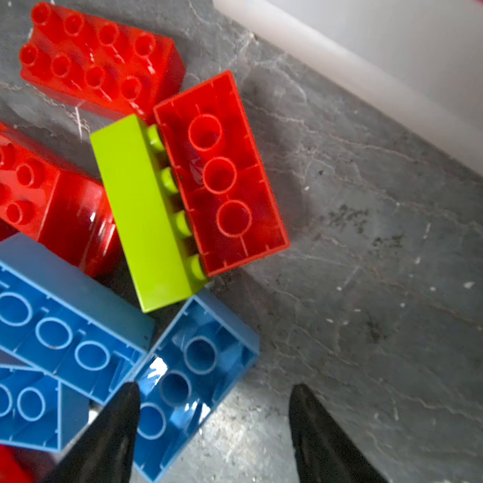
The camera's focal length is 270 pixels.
tool-frame planar fingertip move to the upside-down blue brick at x=197, y=368 (centimeters; positive means right and up) = [-0.6, 0.2]
approach-axis distance from the gripper tips to the upside-down blue brick at x=197, y=368 (centimeters) = 0.9
